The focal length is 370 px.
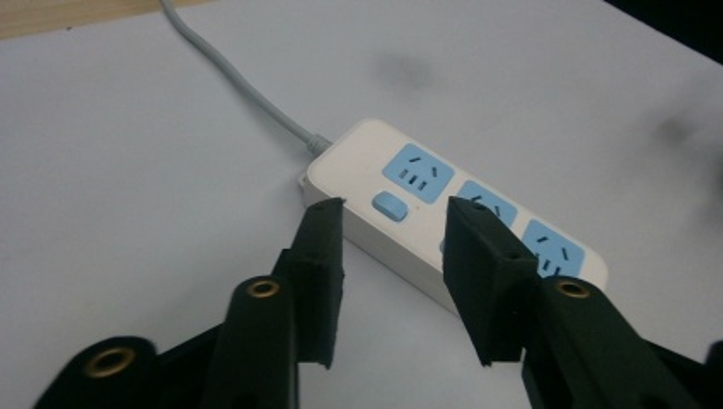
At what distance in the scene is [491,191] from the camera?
21.9 cm

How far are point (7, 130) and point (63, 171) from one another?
0.05 meters

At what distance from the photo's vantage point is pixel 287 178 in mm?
233

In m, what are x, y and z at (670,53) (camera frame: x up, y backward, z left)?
(0.182, -0.442, -0.372)

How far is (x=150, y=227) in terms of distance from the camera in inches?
7.81

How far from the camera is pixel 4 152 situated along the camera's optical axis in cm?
20.8

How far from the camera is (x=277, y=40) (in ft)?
1.03

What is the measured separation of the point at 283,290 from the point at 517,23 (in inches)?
17.83

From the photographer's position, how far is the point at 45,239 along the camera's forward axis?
185mm

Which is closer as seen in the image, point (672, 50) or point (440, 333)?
point (440, 333)

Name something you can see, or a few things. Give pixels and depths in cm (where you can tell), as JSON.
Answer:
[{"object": "strip", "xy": [423, 229], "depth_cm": 19.4}, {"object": "cord", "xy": [231, 77]}]

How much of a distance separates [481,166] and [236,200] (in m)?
0.17

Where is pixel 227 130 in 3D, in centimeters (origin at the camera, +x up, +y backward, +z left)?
(5.0, -24.7, 9.0)

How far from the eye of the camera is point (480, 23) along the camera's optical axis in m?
0.40

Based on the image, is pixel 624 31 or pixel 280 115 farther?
pixel 624 31

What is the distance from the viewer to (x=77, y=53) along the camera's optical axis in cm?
26.2

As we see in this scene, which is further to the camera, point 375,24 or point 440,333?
point 375,24

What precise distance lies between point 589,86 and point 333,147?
0.974 feet
